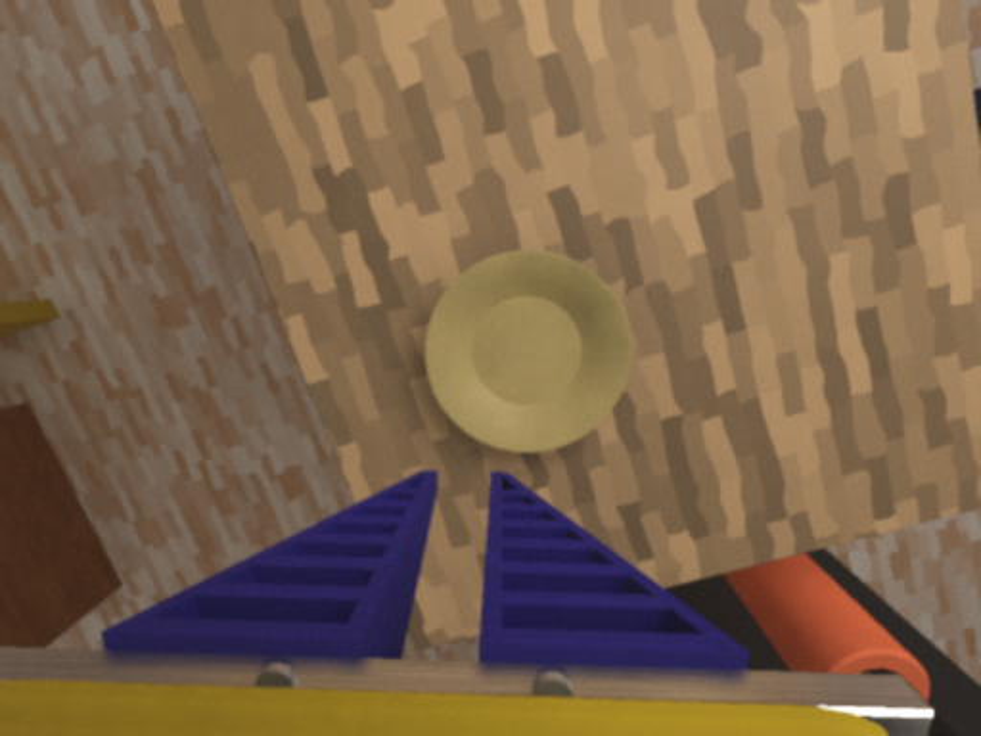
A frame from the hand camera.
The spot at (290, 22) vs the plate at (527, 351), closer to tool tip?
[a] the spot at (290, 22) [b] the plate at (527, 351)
[b]
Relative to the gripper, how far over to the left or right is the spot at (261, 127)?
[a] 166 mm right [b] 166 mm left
[b]
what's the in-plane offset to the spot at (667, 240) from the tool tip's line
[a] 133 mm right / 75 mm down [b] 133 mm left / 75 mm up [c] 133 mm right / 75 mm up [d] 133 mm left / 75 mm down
[c]
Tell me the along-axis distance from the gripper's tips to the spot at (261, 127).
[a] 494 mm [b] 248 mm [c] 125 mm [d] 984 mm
[b]
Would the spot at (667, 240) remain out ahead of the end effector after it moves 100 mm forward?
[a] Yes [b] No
[a]
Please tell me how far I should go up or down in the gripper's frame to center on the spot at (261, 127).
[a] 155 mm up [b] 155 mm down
[a]
